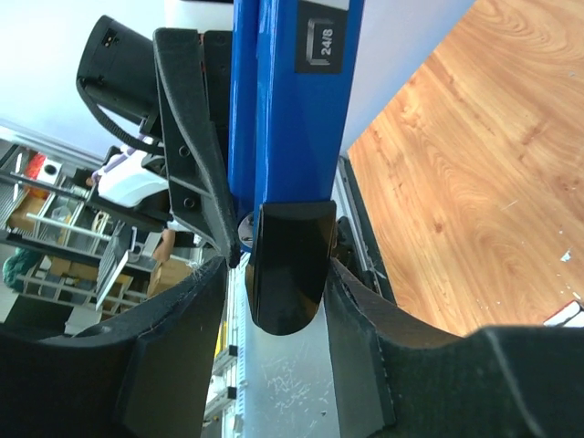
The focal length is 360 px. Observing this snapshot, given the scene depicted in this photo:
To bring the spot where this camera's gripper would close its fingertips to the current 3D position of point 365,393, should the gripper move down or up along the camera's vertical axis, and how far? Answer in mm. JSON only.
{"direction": "down", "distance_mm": 18}

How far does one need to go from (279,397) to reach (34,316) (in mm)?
5053

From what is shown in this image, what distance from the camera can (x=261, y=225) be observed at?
113 mm

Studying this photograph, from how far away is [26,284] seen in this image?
4.408 meters

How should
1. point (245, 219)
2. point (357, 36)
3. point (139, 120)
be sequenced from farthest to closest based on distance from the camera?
point (139, 120)
point (245, 219)
point (357, 36)

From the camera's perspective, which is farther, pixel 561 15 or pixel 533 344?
pixel 561 15

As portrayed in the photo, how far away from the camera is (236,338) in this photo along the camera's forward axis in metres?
1.008

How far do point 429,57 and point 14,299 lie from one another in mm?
5409

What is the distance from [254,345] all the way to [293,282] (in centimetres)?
84.1

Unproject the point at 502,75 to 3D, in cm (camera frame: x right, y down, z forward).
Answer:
(31.8, -21.1, 52.4)

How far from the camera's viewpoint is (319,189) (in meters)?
0.111

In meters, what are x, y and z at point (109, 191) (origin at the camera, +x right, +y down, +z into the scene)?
(-0.241, -0.034, 0.474)

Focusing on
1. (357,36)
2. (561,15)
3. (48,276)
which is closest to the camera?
(357,36)

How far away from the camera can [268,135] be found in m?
0.101

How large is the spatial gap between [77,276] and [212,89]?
5230 millimetres

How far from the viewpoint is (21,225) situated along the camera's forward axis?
4117 millimetres

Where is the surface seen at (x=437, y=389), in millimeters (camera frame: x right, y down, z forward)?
(20, 23, 48)

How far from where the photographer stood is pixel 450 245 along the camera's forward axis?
50.1 cm

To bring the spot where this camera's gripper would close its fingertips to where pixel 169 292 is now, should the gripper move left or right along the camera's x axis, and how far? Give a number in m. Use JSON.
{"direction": "left", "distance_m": 0.027}

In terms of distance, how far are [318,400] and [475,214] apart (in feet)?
1.334

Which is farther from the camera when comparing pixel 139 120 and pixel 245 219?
pixel 139 120

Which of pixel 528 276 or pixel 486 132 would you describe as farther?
pixel 486 132

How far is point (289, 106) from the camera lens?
0.097m

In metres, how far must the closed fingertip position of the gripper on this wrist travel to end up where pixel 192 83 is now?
0.099

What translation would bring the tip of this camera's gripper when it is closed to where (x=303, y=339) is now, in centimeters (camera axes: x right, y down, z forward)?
(3.5, 23.2, 57.5)

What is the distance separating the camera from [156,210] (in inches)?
21.26

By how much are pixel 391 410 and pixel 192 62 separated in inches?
6.82
